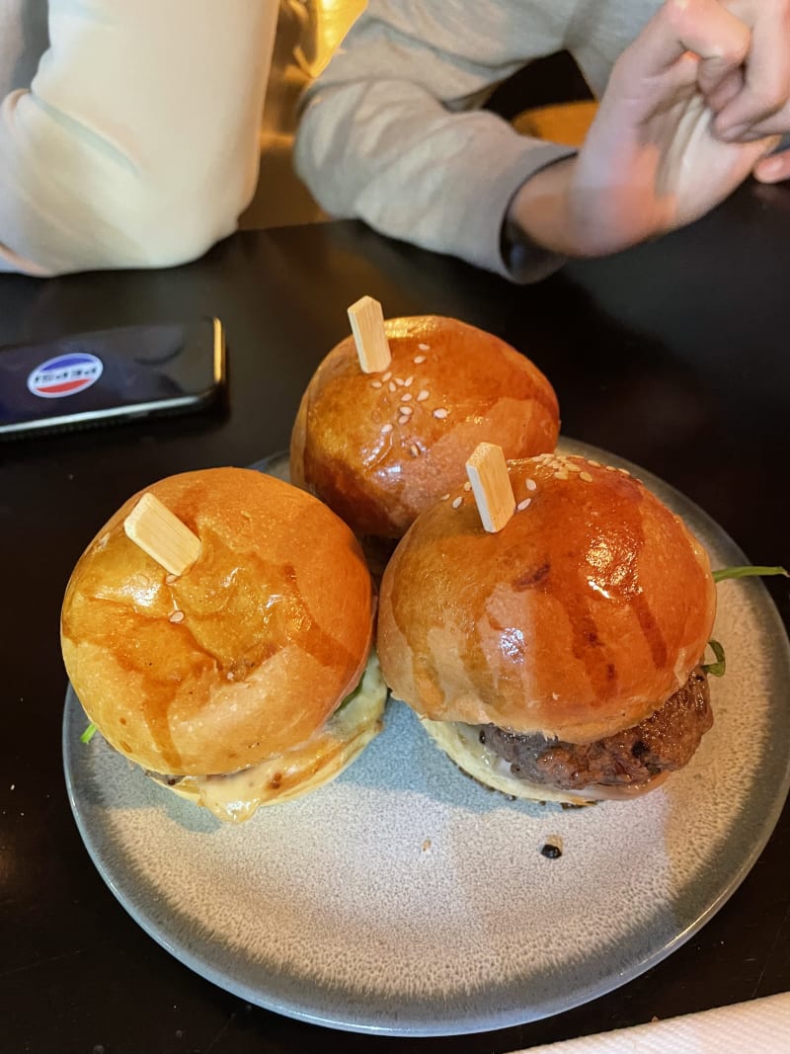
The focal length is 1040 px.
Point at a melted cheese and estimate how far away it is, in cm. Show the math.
Pixel: (297, 759)
Opposite edges: (210, 809), (385, 700)
Size in the image = sqrt((385 - 210)^2 + (809 - 700)^2) = 206 px
True size ≈ 5.5 cm
Depth = focal length * true size / size in the image = 1040 * 5.5 / 206 = 27.8 cm
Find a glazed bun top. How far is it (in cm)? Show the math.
Pixel: (546, 608)
Opposite edges: (378, 635), (710, 576)
Size in the image = sqrt((710 - 378)^2 + (635 - 576)^2) = 337 px
True size ≈ 7.8 cm
Depth = focal length * true size / size in the image = 1040 * 7.8 / 337 = 24.1 cm
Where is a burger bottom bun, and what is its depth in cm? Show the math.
Pixel: (507, 781)
Opposite edges: (423, 726), (652, 789)
Size in the image = sqrt((652 - 423)^2 + (789 - 726)^2) = 238 px
True size ≈ 6.4 cm
Depth = focal length * true size / size in the image = 1040 * 6.4 / 238 = 28.0 cm
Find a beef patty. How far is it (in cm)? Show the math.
Pixel: (612, 751)
Opposite edges: (511, 768), (711, 723)
Size in the image = sqrt((711 - 511)^2 + (768 - 723)^2) = 205 px
True size ≈ 5.1 cm
Depth = focal length * true size / size in the image = 1040 * 5.1 / 205 = 25.9 cm
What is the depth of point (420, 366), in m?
0.289
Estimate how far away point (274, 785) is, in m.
0.274
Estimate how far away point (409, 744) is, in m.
0.301
